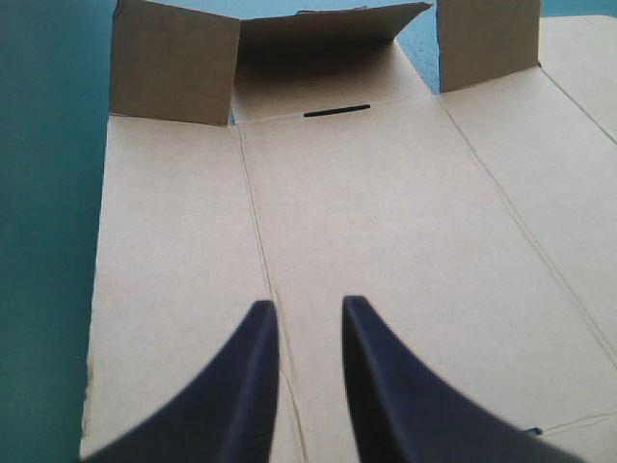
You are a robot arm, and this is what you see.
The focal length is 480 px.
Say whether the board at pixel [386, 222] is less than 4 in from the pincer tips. No
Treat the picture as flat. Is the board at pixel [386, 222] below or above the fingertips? Above
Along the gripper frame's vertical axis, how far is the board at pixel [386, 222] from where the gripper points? Down 2.2 in
